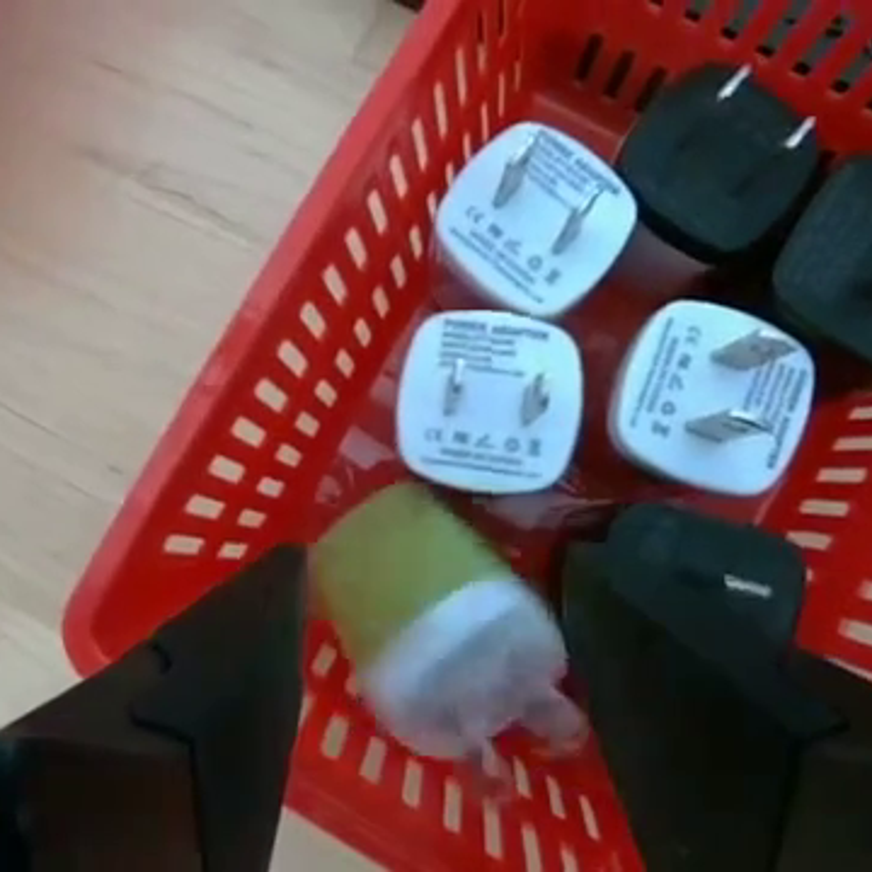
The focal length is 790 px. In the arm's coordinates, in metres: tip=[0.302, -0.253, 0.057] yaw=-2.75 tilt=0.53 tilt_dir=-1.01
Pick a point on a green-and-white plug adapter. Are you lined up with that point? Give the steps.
Green-and-white plug adapter: pixel (434, 621)
Where the gripper would land: (438, 576)
Gap right in the picture ≈ 0.000 m
Gap up in the picture ≈ -0.006 m
Picture right, in the arm's axes = (cos(yaw), sin(yaw)) = (cos(-2.75), sin(-2.75)) = (-0.924, -0.382)
Picture up, in the arm's axes = (-sin(yaw), cos(yaw)) = (0.382, -0.924)
Move = gap right × picture right + gap up × picture up = 0.000 × (-0.924, -0.382) + (-0.006) × (0.382, -0.924) = (-0.002, 0.006) m
Goal = tip + move = (0.302, -0.253) + (-0.002, 0.006) = (0.300, -0.247) m
Distance to move = √((-0.002)² + 0.006²) = 0.006 m
Lined up (within 0.02 m)? 0.006 < 0.02, so yes
